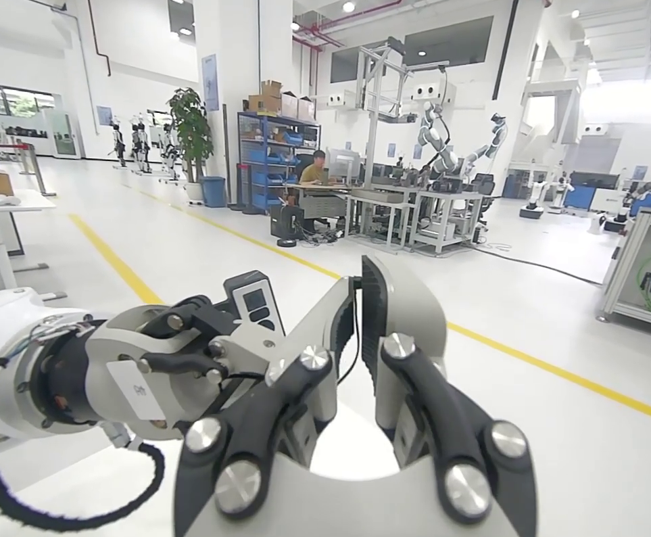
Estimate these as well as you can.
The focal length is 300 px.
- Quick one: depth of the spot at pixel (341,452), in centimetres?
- Its depth is about 47.3 cm.
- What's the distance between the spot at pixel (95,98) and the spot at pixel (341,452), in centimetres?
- roughly 902.4 cm
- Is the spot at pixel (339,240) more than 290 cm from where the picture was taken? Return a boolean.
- true
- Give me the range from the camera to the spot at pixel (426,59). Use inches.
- The depth is 248.2 in.
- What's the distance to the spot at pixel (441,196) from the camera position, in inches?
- 143.2 in or so.
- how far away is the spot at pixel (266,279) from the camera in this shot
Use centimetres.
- About 25.7 cm from the camera.
